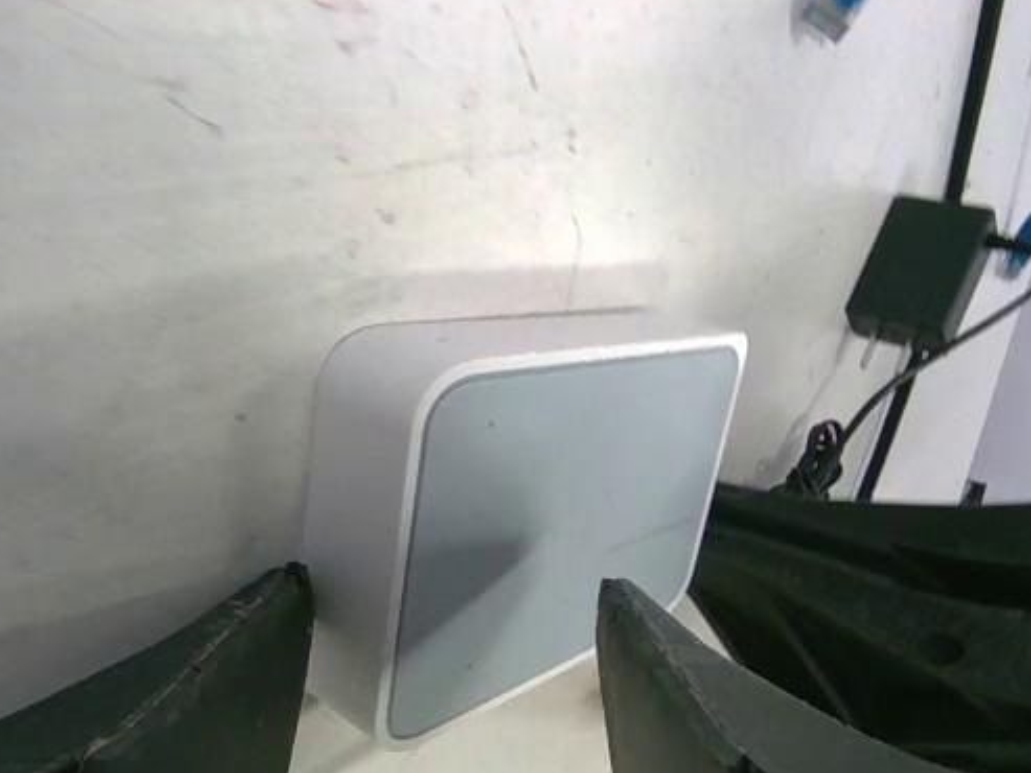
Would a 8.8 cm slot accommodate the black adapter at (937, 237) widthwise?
yep
